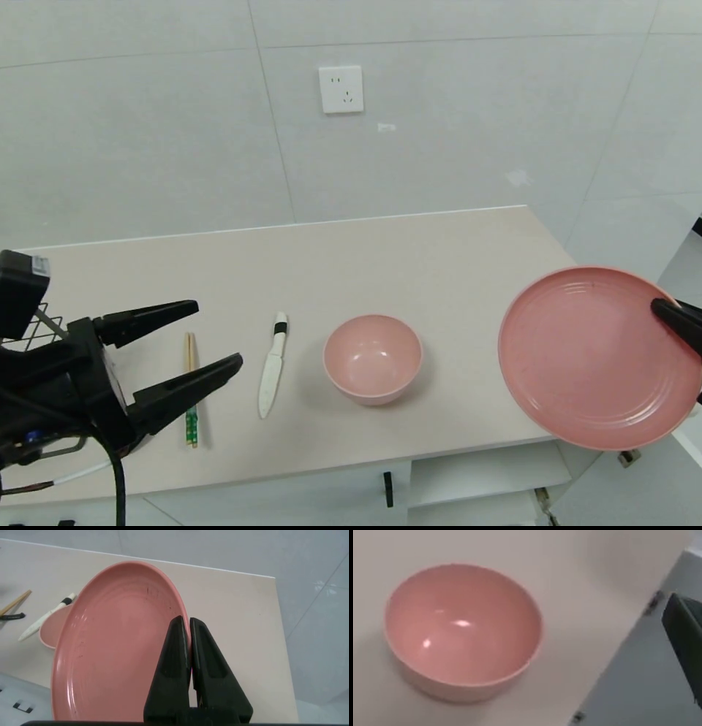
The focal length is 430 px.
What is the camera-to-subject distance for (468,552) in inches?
22.78

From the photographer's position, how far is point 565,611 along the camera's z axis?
53.4 centimetres

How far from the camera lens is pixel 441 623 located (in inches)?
17.51

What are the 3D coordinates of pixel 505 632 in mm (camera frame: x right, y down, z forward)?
(-25, 5, 448)

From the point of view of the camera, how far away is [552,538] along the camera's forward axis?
0.639 metres

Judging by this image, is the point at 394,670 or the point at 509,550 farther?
the point at 509,550

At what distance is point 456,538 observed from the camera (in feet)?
1.964

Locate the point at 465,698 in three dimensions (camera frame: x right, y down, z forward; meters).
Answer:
(-0.056, 0.064, 0.379)

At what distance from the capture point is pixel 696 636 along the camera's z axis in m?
0.116

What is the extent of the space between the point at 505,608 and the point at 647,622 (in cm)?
42.6

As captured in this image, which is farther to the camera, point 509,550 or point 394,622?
point 509,550

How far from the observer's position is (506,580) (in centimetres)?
44.0

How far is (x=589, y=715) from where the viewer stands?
1.049 meters

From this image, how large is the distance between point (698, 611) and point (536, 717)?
1.027ft

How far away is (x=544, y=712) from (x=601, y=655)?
0.362ft

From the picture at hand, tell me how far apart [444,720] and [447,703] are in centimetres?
1.9

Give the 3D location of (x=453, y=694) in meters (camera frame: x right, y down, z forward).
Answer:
(-0.066, 0.058, 0.368)

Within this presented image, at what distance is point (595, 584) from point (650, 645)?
0.309 meters

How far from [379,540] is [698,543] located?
49.2cm

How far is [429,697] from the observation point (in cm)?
40.5
